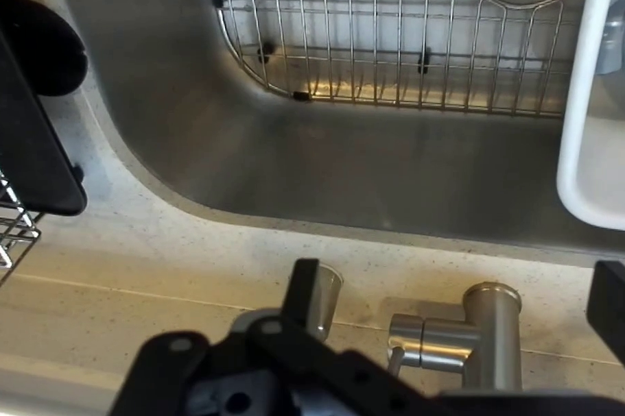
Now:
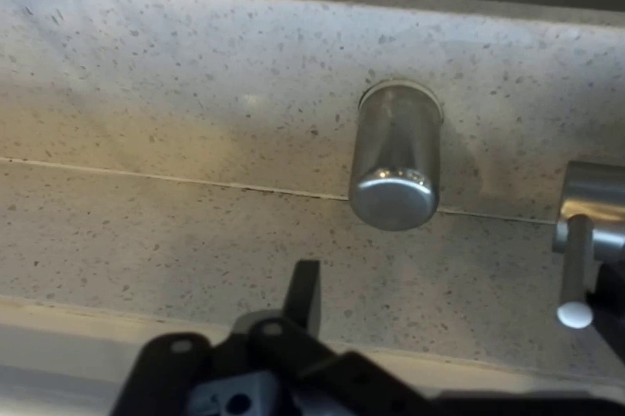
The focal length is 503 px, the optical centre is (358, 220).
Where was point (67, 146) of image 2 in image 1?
[143, 283]
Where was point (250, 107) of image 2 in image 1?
[242, 270]
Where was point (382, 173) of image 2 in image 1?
hidden
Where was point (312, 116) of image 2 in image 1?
[275, 275]
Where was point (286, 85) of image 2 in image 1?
[260, 261]
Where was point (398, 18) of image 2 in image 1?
[311, 237]
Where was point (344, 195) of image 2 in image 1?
hidden
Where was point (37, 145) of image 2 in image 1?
[127, 282]
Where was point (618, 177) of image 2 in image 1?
[412, 323]
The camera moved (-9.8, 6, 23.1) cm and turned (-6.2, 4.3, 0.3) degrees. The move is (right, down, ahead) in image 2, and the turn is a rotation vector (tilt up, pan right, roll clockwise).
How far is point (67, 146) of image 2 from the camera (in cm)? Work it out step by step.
Match in image 1: (143, 283)
Lens distortion: small
Corrected for the turn = (143, 283) rotated by (6.2, -4.3, -0.3) degrees = (99, 231)
Parallax in y = 231 - 146 = 85 px
Pixels from centre = 231 - 220 = 11 px
Depth = (focal length * move down - pixels from centre * move ahead) / parallax = (503 * 6 - 11 * 23.1) / 85 = (3018 - 254.1) / 85 = 2763.9 / 85 = 32.5 cm
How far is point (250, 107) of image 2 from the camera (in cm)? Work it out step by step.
Match in image 1: (242, 270)
Lens distortion: small
Corrected for the turn = (242, 270) rotated by (6.2, -4.3, -0.3) degrees = (202, 217)
Parallax in y = 217 - 107 = 110 px
Pixels from centre = 217 - 220 = -3 px
Depth = (focal length * move down - pixels from centre * move ahead) / parallax = (503 * 6 - (-3) * 23.1) / 110 = (3018 - (-69.3)) / 110 = 3087.3 / 110 = 28.1 cm
